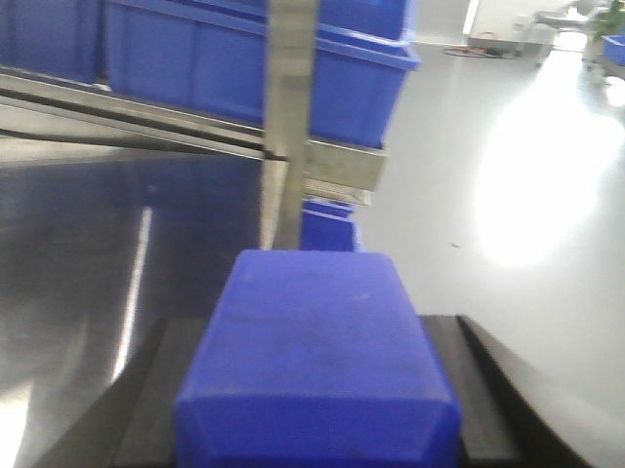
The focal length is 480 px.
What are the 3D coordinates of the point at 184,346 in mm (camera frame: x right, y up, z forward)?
(-26, -26, 96)

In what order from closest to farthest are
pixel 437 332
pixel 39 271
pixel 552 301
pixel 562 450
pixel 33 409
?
pixel 562 450 < pixel 437 332 < pixel 33 409 < pixel 39 271 < pixel 552 301

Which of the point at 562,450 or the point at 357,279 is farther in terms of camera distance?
the point at 357,279

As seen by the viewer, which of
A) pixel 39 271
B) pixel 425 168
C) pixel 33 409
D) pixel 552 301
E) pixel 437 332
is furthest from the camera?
pixel 425 168

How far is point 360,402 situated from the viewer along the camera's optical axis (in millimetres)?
69

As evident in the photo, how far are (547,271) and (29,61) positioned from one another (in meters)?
1.675

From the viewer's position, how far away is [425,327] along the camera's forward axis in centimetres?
10.4

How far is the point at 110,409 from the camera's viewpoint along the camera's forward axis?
8.1 cm

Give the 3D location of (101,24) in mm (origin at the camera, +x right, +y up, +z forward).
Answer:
(-334, 305, 766)

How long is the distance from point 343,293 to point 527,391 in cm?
3.7

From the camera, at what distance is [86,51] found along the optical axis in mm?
773

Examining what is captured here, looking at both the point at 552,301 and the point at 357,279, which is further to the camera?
the point at 552,301

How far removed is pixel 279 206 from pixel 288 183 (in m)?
0.127

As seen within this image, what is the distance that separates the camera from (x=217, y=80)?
2.427ft

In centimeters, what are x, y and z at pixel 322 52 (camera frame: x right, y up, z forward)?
(1.4, 24.5, 71.3)

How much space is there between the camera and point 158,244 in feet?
1.695

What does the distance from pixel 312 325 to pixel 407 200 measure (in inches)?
82.40

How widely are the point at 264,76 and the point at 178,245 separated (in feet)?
1.094

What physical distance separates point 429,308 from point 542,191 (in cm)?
108.3

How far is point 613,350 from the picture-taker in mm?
1437

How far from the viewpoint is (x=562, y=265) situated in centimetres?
177.7

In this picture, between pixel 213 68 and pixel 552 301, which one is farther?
pixel 552 301

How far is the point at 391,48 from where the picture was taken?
70.9 centimetres
